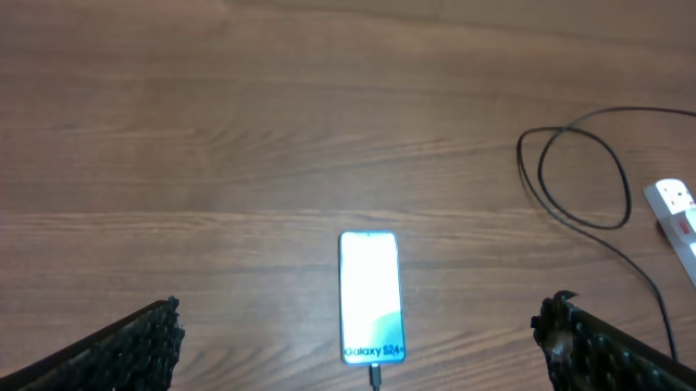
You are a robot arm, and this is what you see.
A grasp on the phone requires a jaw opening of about 75 millimeters.
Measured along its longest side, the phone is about 157 millimeters.
